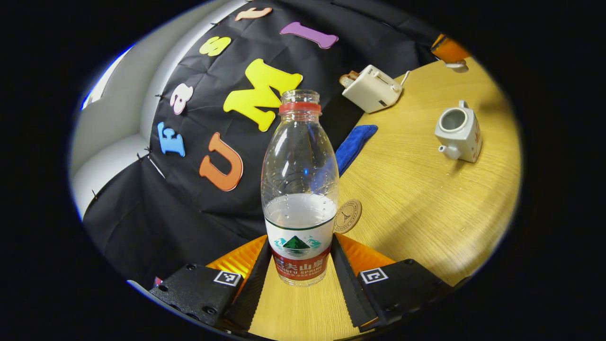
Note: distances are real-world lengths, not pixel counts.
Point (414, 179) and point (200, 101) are 38.9 inches apart.
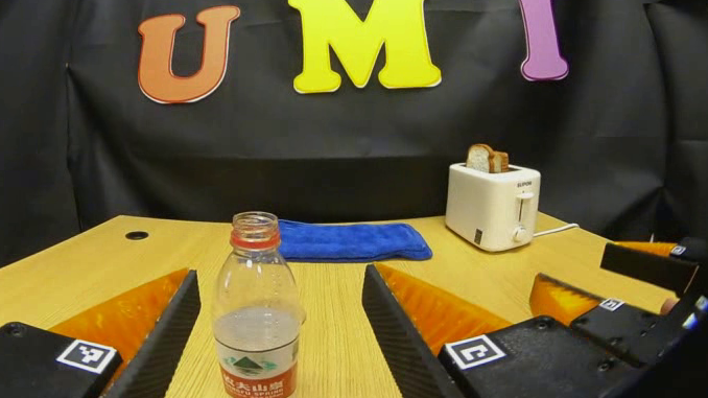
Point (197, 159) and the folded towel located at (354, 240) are 15.9 inches apart.
